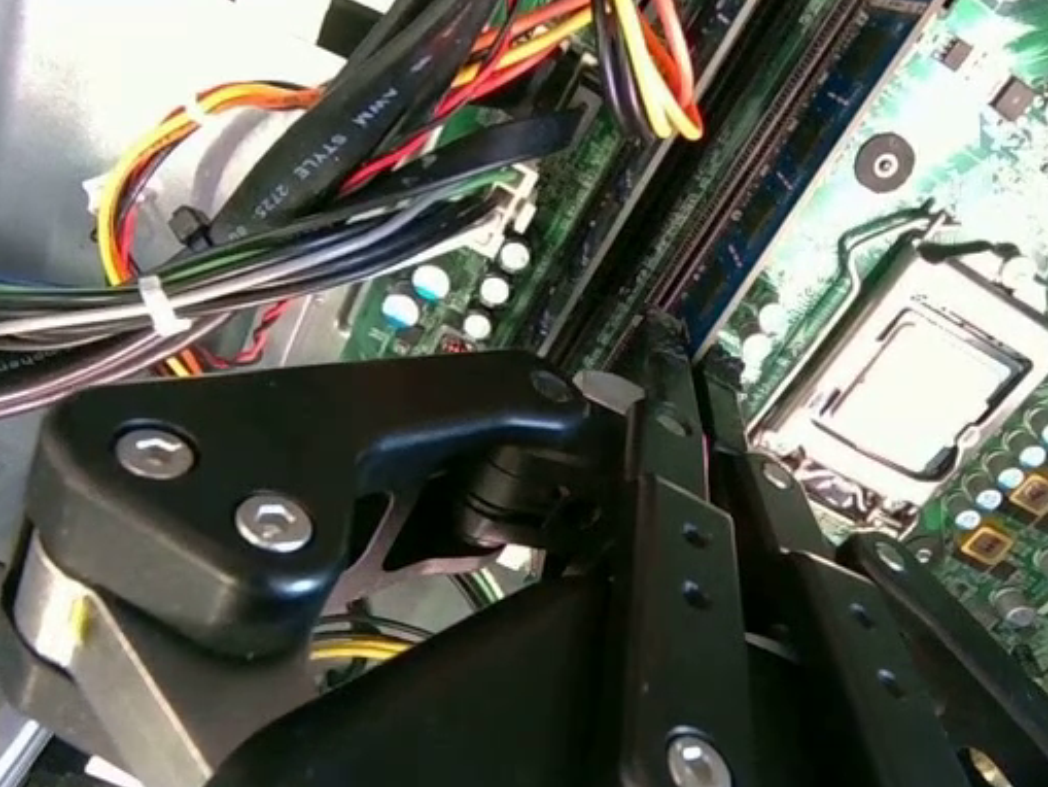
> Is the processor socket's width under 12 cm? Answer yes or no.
yes
